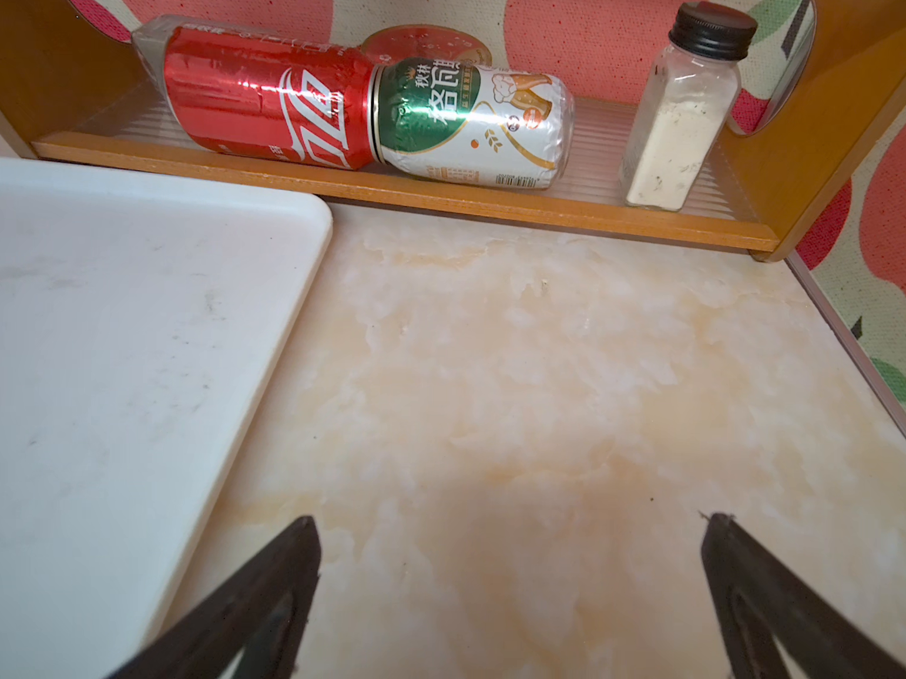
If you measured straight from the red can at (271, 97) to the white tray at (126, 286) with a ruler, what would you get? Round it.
12 centimeters.
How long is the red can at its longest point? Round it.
12 centimeters.
